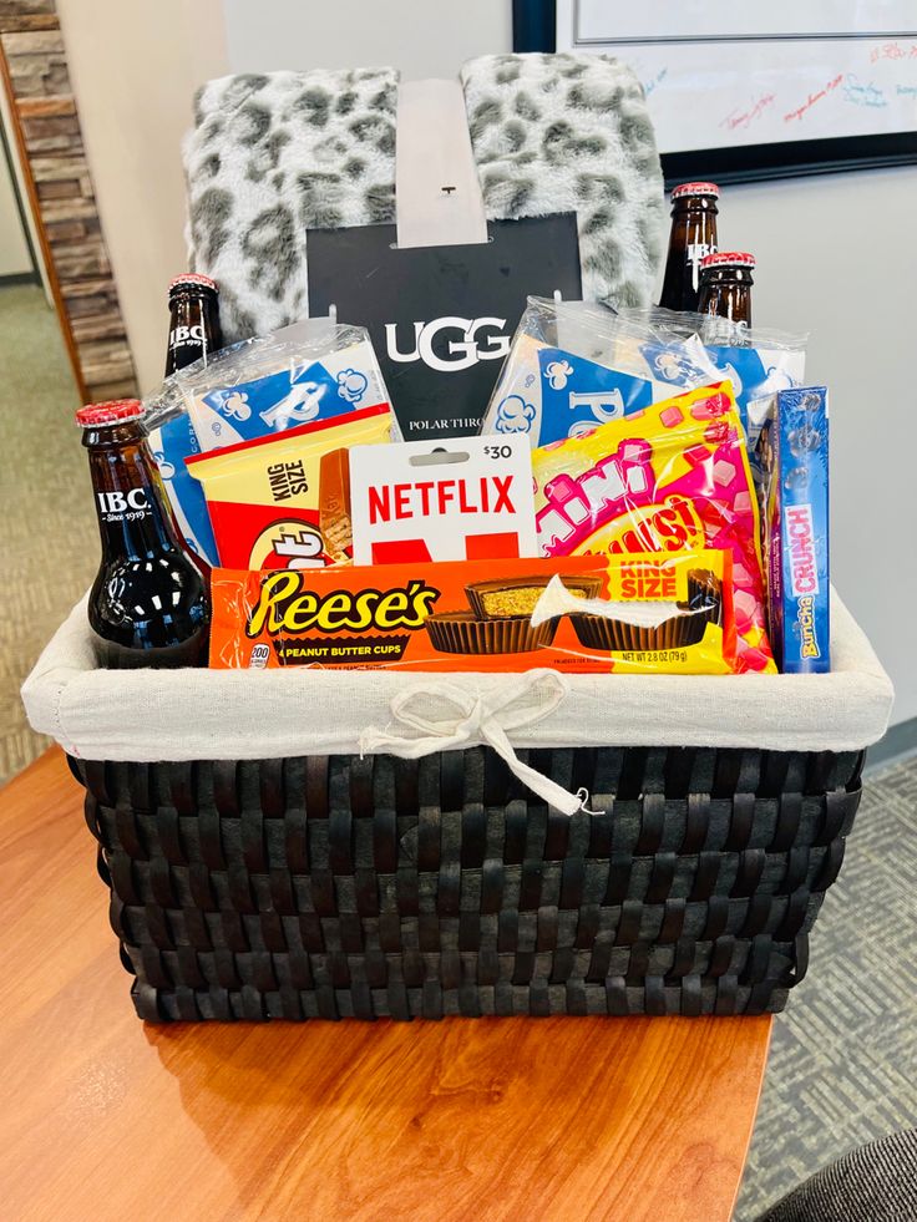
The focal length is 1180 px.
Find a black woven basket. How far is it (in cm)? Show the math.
Location: (470, 885)
Opposite edges: (109, 885), (837, 866)
Span in pixels = sqrt((837 - 109)^2 + (885 - 866)^2) = 728 px
True span ≈ 31.7 cm
Depth = focal length * true span / span in pixels = 1180 * 31.7 / 728 = 51.4 cm
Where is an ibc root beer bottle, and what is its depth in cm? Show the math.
Location: (138, 553)
Opposite edges: (109, 404), (161, 665)
Span in pixels = sqrt((161 - 109)^2 + (665 - 404)^2) = 266 px
True span ≈ 12.3 cm
Depth = focal length * true span / span in pixels = 1180 * 12.3 / 266 = 54.6 cm
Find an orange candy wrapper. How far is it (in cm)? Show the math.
Location: (484, 614)
Opposite edges: (214, 618), (730, 611)
Span in pixels = sqrt((730 - 214)^2 + (618 - 611)^2) = 516 px
True span ≈ 22.0 cm
Depth = focal length * true span / span in pixels = 1180 * 22.0 / 516 = 50.3 cm
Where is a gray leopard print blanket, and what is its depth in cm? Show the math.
Location: (351, 170)
Opposite edges: (187, 184), (654, 155)
Span in pixels = sqrt((654 - 187)^2 + (184 - 155)^2) = 468 px
True span ≈ 28.7 cm
Depth = focal length * true span / span in pixels = 1180 * 28.7 / 468 = 72.4 cm
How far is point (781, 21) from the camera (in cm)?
94.8
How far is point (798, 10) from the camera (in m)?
0.949
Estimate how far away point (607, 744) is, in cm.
47.3
